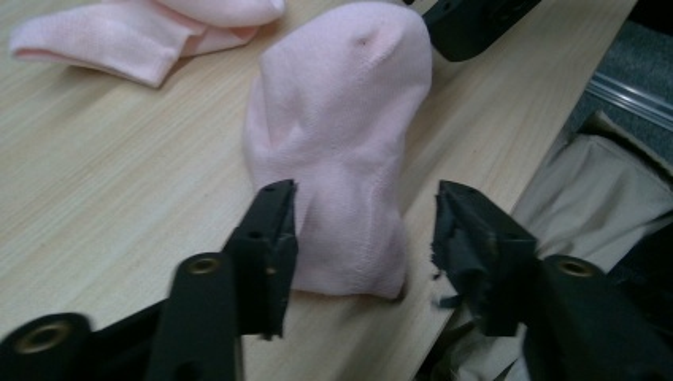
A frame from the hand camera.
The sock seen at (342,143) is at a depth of 11.3 centimeters.
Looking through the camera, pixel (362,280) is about 11.1 centimeters away.
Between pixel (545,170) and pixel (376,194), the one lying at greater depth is pixel (545,170).
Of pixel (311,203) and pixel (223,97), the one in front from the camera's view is pixel (311,203).
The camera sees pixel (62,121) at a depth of 15.9 centimeters.
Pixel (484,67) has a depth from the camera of 17.0 centimeters.
